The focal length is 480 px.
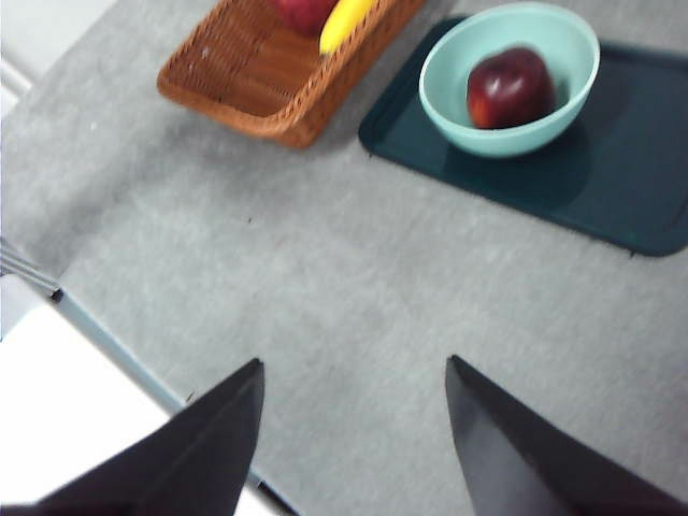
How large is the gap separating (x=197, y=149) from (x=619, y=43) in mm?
397

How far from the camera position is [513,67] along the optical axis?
0.34 meters

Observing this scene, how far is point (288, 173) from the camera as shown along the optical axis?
447 mm

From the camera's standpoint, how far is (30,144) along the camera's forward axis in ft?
2.05

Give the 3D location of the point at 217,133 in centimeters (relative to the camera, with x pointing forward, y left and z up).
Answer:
(50.7, 14.1, 12.8)

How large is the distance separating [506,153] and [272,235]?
20.2cm

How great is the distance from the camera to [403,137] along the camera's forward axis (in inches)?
16.44

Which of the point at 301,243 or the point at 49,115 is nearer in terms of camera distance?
the point at 301,243

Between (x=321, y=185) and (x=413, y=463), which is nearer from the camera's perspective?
(x=413, y=463)

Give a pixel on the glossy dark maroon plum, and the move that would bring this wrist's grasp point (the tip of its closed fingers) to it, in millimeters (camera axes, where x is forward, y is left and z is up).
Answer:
(511, 88), offset (214, -109, 146)

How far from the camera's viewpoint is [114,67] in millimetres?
639

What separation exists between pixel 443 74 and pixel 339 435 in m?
0.28

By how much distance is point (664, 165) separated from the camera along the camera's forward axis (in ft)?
1.07

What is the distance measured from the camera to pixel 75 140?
59.2 cm

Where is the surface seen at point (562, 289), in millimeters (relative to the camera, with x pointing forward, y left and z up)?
(317, -137, -22)

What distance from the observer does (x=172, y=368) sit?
393mm

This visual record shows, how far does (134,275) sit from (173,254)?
43 mm

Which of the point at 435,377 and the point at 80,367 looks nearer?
the point at 435,377
